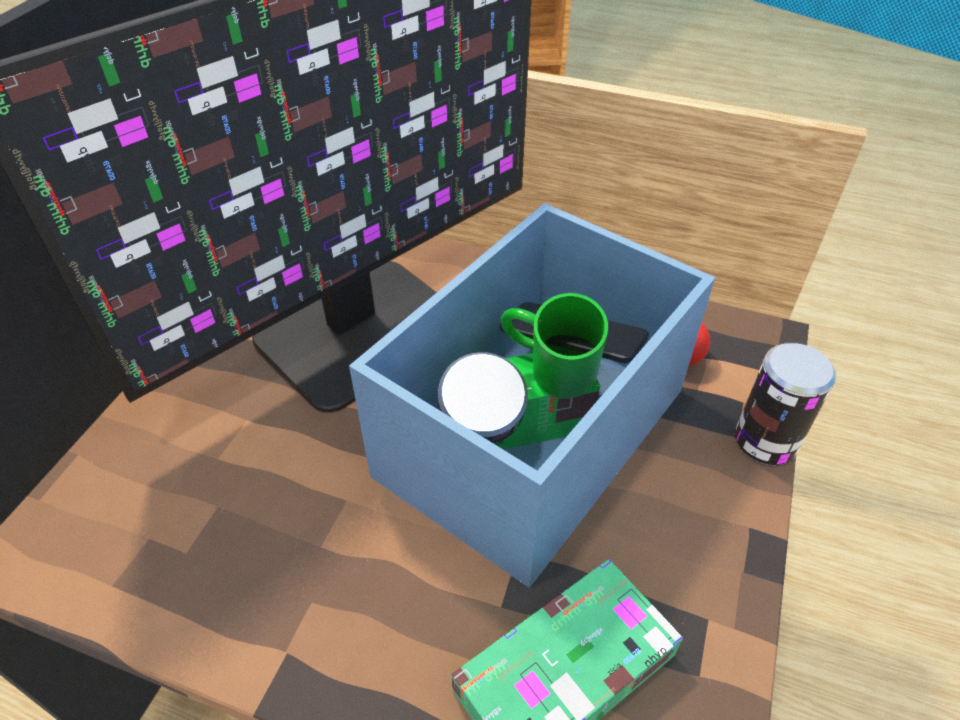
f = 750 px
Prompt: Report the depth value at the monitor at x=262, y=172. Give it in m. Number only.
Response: 0.684

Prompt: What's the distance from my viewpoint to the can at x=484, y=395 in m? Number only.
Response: 0.700

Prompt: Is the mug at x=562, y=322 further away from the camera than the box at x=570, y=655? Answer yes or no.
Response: Yes.

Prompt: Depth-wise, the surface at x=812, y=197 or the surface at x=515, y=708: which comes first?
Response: surface at x=515, y=708

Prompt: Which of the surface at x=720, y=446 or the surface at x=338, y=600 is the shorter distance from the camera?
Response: surface at x=338, y=600

